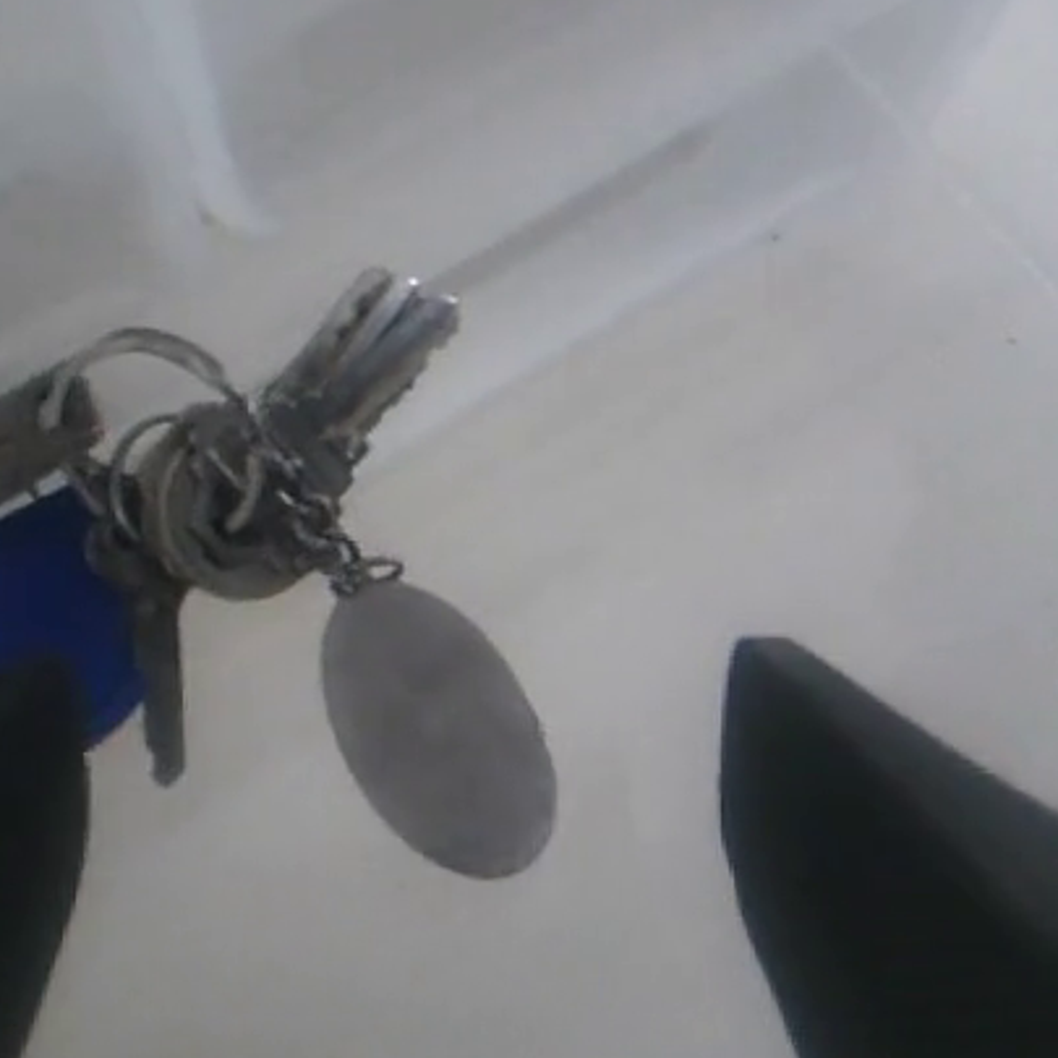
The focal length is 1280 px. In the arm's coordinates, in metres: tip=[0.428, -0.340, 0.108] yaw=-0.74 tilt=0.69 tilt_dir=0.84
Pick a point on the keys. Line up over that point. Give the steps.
Keys: at (228, 502)
Where the gripper would land: (415, 839)
Offset right in the image ~ -0.024 m
Offset up in the image ~ 0.037 m
Image right, in the arm's axes = (cos(yaw), sin(yaw)) = (cos(-0.74), sin(-0.74)) = (0.738, -0.674)
Image up, in the arm's axes = (-sin(yaw), cos(yaw)) = (0.674, 0.738)
Move = offset right * image right + offset up * image up = -0.024 * (0.738, -0.674) + 0.037 * (0.674, 0.738) = (0.007, 0.043) m
New position = tip + move = (0.428, -0.340) + (0.007, 0.043) = (0.435, -0.297) m
Distance to move = sqrt(0.007**2 + 0.043**2) = 0.044 m
Already lined up (within 0.02 m)? 0.044 >= 0.02, so no
